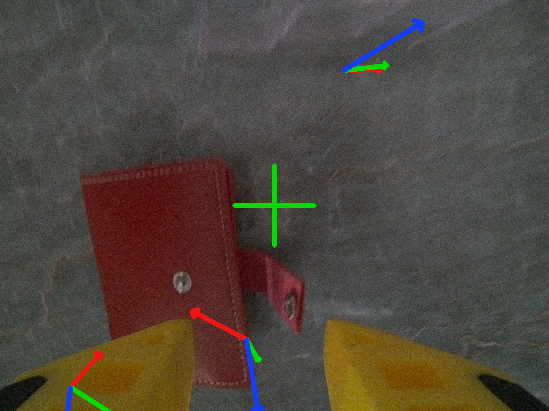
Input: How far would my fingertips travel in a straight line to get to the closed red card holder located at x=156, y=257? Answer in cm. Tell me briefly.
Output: 9.0cm away.
